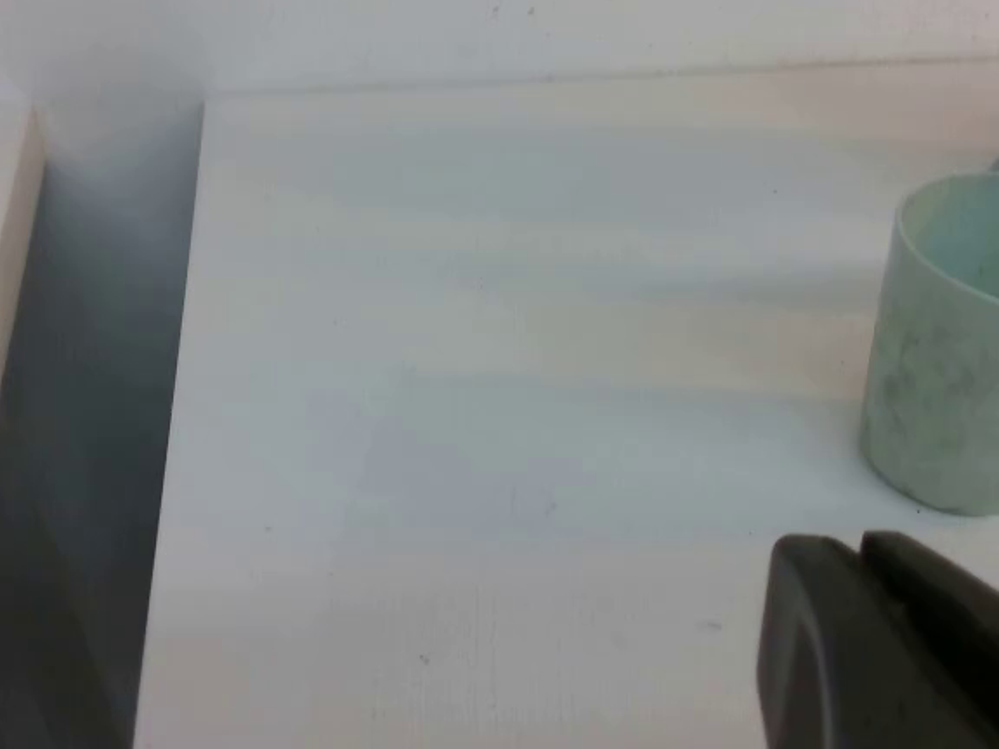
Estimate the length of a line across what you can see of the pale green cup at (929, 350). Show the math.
Physical size ≈ 10.2 cm
Endpoints: (929, 182), (929, 507)
Size in the image = 507 - 182 = 325 px
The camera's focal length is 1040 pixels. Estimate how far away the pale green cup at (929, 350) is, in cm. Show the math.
Distance from the camera = focal length × physical size / size in the image = 1040 × 10.2 / 325 = 32.6 cm
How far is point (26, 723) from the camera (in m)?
0.92
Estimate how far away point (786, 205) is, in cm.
50.6
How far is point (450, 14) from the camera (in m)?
0.60
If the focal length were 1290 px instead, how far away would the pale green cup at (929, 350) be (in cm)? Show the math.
Distance from the camera = focal length × physical size / size in the image = 1290 × 10.2 / 325 = 40.5 cm
